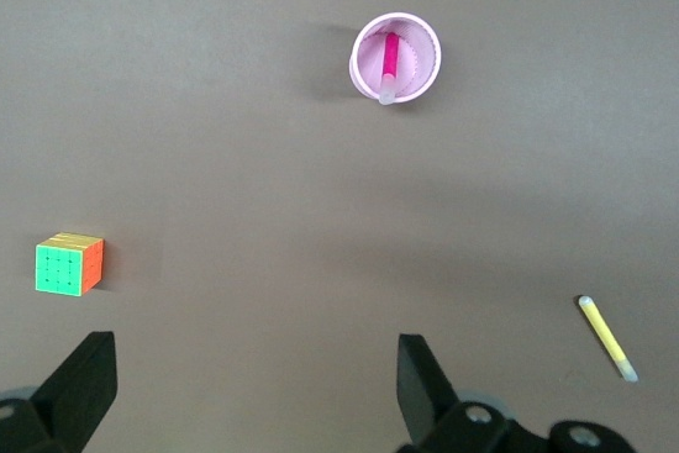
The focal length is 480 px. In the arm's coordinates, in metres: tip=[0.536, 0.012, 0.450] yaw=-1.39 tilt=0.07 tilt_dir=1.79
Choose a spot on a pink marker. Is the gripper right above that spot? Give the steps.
Pink marker: at (387, 98)
Where the gripper would land: (305, 199)
Offset right in the picture ≈ 0.088 m
Offset up in the picture ≈ 0.116 m
Picture right, in the arm's axes = (cos(yaw), sin(yaw)) = (cos(-1.39), sin(-1.39)) = (0.180, -0.984)
Picture up, in the arm's axes = (-sin(yaw), cos(yaw)) = (0.984, 0.180)
Move = offset right * picture right + offset up * picture up = 0.088 * (0.180, -0.984) + 0.116 * (0.984, 0.180) = (0.130, -0.066) m
Goal = tip + move = (0.536, 0.012) + (0.130, -0.066) = (0.666, -0.054) m
Length of the move = sqrt(0.130^2 + (-0.066)^2) = 0.146 m
Lined up (within 0.02 m)? 0.146 >= 0.02, so no
